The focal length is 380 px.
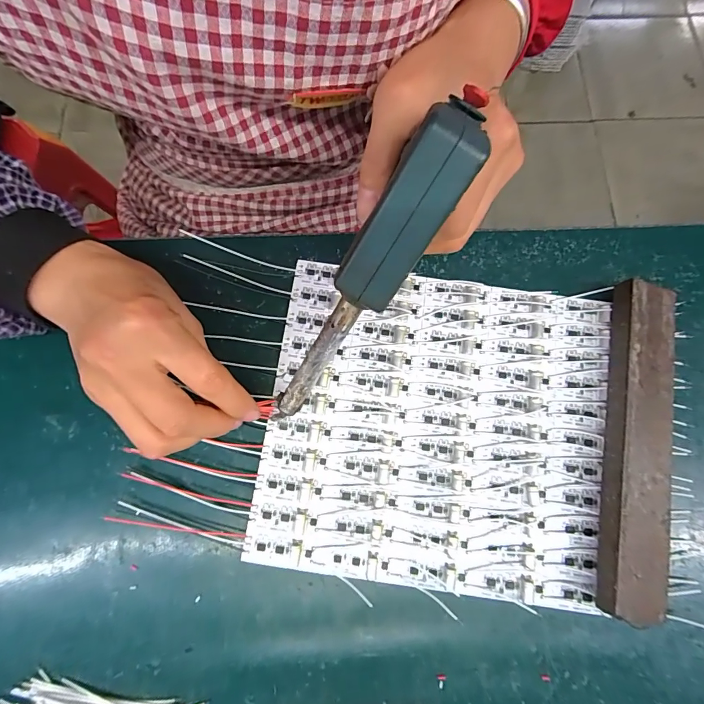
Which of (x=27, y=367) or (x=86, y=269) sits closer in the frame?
(x=86, y=269)

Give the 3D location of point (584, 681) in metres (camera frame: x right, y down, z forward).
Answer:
(0.132, 0.187, 0.218)

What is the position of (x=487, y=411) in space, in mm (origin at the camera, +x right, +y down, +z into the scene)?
(89, 39, 253)

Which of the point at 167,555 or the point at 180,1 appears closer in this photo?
the point at 180,1

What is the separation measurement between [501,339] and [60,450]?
29.9cm

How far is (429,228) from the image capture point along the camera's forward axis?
0.157 metres

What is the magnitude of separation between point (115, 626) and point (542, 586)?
0.824 ft

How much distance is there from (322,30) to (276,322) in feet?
0.526

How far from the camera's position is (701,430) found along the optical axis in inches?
9.89

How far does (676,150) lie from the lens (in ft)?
3.846

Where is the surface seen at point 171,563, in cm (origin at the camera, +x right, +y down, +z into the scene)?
(-10.9, 12.8, 23.2)

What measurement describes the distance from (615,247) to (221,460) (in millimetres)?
315

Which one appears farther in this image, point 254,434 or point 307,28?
point 254,434

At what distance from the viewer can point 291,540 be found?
232mm

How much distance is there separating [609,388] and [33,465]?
1.212 ft

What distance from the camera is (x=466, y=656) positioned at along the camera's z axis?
221mm

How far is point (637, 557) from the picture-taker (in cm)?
21.3

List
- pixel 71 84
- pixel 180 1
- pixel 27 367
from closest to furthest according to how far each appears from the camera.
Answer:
1. pixel 180 1
2. pixel 71 84
3. pixel 27 367

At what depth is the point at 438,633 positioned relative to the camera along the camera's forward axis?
0.224 m

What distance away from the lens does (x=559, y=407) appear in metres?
0.254

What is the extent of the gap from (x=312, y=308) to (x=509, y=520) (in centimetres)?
18.5

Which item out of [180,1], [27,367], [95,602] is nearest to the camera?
[180,1]

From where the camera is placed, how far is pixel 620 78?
3.924 ft
